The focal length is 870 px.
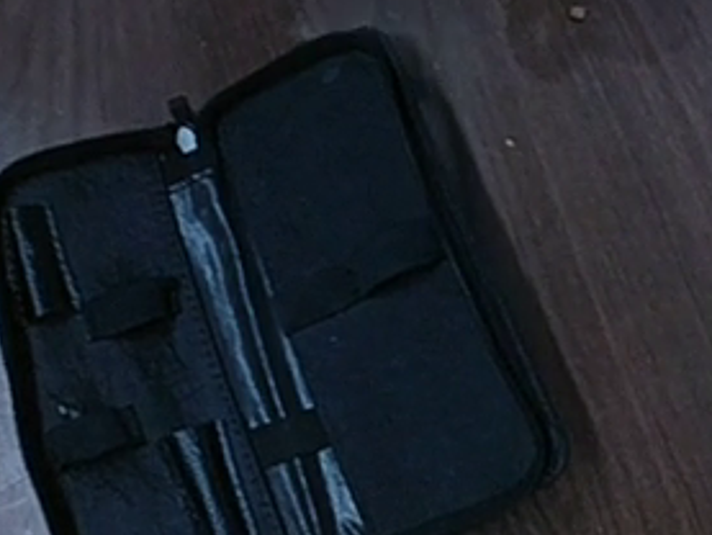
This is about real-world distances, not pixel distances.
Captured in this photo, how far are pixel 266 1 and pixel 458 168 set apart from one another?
137mm

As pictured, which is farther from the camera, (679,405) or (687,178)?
(687,178)

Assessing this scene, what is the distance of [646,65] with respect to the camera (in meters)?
0.429

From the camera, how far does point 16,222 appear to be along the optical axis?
1.246 feet

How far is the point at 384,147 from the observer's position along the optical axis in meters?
0.368

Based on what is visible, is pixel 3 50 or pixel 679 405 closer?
pixel 679 405

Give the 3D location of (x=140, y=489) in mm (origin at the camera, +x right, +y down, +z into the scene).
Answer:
(-91, 90, 347)

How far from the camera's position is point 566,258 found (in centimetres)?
39.3

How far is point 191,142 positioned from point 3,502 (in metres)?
0.182

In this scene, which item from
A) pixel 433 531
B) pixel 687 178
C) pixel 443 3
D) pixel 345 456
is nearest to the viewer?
pixel 433 531

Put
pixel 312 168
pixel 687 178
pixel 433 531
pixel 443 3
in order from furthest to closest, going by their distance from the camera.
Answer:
1. pixel 443 3
2. pixel 687 178
3. pixel 312 168
4. pixel 433 531

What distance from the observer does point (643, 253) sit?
394 mm

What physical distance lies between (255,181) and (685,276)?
0.204 m

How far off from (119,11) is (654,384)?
327 millimetres

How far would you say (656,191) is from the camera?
405 millimetres

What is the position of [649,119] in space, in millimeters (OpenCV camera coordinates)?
(147, -75, 419)

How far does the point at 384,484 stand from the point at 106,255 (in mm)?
156

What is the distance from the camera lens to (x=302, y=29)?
43.4 centimetres

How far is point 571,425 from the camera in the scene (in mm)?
367

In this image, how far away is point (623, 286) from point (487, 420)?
0.102 meters

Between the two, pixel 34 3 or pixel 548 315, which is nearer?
pixel 548 315

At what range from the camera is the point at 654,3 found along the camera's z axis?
44.3 cm

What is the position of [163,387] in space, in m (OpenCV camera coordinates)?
(-0.082, 0.050, 0.363)
